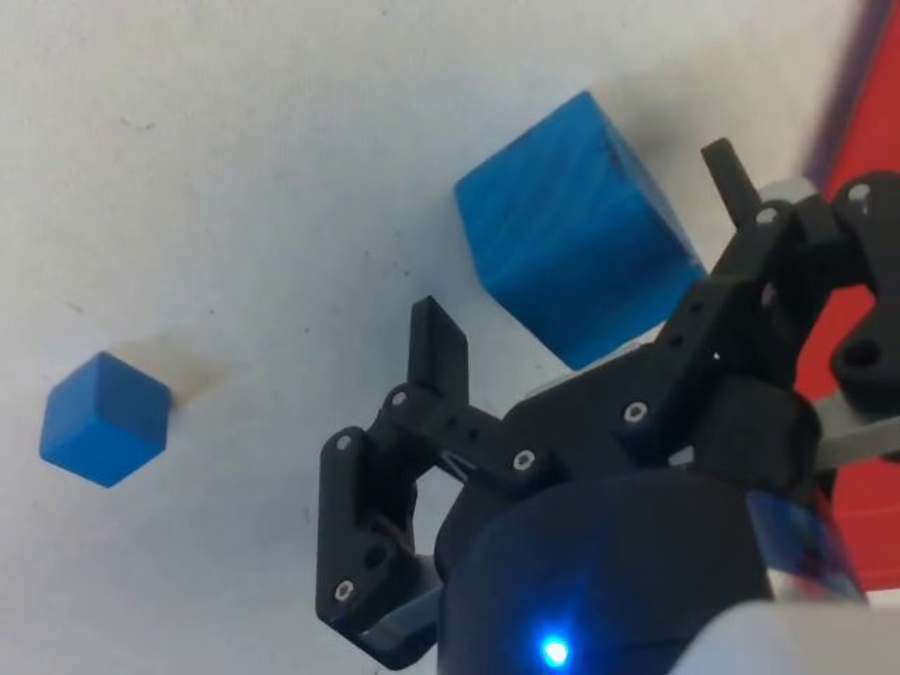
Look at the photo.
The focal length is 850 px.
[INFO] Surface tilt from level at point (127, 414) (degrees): 86
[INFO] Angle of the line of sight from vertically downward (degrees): 46
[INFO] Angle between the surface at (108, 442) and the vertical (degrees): 86
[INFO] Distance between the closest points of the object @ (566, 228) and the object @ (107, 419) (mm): 127
